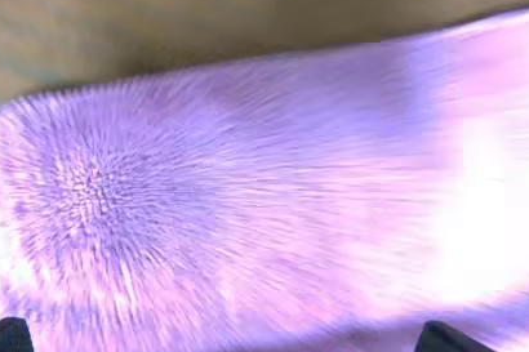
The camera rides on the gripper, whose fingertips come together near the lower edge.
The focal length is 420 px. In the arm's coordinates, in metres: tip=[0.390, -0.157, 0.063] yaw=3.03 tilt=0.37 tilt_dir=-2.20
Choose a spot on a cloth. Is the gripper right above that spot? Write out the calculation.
Cloth: pixel (189, 205)
Spot straight below the gripper: (180, 251)
Error right in the image ≈ 0.003 m
Error up in the image ≈ 0.019 m
Image right, in the arm's axes = (cos(yaw), sin(yaw)) = (cos(3.03), sin(3.03)) = (-0.994, 0.111)
Image up, in the arm's axes = (-sin(yaw), cos(yaw)) = (-0.111, -0.994)
Move = error right × image right + error up × image up = 0.003 × (-0.994, 0.111) + 0.019 × (-0.111, -0.994) = (-0.005, -0.019) m
Target = tip + move = (0.390, -0.157) + (-0.005, -0.019) = (0.385, -0.176) m
Length of the move = √((-0.005)² + (-0.019)²) = 0.01965 m
Lined up (within 0.02 m)? 0.01965 < 0.02, so yes
